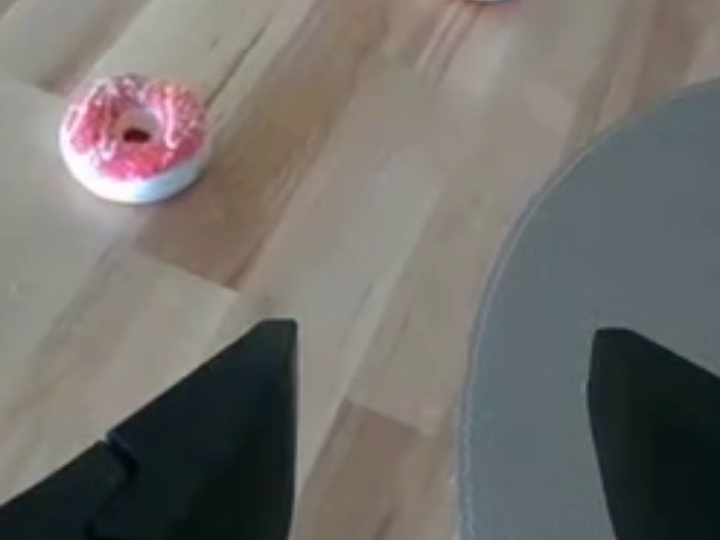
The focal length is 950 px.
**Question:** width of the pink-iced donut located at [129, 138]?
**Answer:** 4.9 cm

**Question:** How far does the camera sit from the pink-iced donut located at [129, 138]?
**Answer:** 33.1 cm

